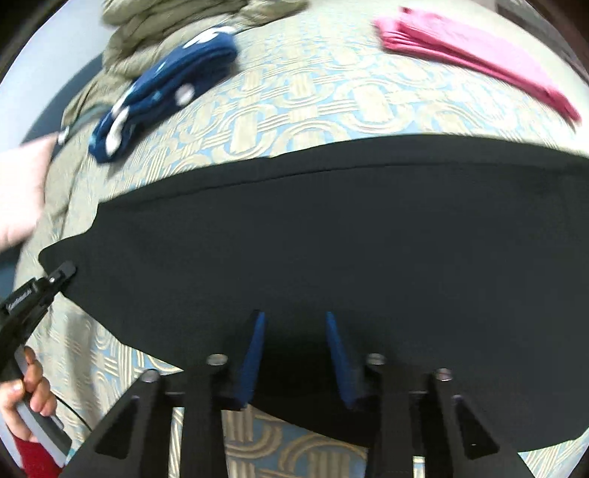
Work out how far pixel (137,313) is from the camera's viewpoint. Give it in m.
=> 0.161 m
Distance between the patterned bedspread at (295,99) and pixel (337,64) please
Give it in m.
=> 0.073 m
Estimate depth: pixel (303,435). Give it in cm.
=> 9.9 cm
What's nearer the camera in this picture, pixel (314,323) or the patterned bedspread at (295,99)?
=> pixel (314,323)
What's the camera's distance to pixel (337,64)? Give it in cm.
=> 20.7 cm
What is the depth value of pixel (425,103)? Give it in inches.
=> 6.3 in
